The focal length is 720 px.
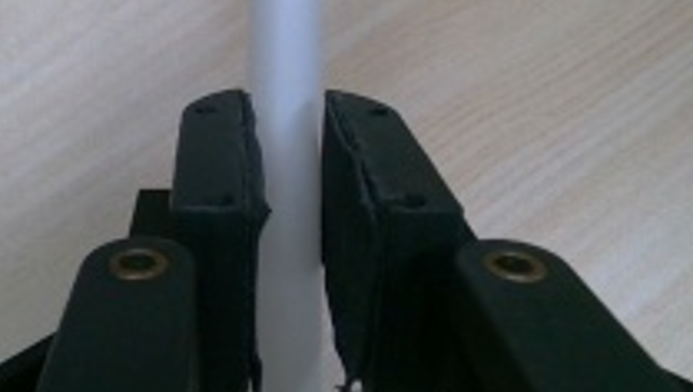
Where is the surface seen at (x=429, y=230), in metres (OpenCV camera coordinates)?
(0.008, 0.004, 0.081)

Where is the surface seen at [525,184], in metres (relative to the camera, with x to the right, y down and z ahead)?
(0.038, -0.003, 0.167)

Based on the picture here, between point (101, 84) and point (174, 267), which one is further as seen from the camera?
point (101, 84)

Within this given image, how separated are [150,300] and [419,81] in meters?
0.112

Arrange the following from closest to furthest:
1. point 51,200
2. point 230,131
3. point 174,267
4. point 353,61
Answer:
point 174,267 → point 230,131 → point 51,200 → point 353,61

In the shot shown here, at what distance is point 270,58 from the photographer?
0.347 feet

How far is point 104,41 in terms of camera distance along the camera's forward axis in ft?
0.497

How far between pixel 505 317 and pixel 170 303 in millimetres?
31

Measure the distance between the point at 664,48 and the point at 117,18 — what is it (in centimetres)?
13.1

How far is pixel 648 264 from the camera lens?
16.8cm

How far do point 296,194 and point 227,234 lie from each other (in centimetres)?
2.4

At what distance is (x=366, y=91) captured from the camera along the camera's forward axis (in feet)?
0.536

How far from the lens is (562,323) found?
0.070m

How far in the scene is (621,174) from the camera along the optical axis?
0.173m

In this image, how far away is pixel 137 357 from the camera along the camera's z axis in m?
0.061

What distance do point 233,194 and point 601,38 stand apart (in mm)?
130

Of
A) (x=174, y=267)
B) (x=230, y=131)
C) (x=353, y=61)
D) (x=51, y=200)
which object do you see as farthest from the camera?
(x=353, y=61)

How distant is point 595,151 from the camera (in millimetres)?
173

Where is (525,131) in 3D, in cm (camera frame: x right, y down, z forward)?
(3.9, -1.5, 17.0)

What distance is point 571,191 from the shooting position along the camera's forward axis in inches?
6.65

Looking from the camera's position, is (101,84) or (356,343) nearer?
(356,343)

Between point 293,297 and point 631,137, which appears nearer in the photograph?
point 293,297

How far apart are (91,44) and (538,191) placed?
104 mm
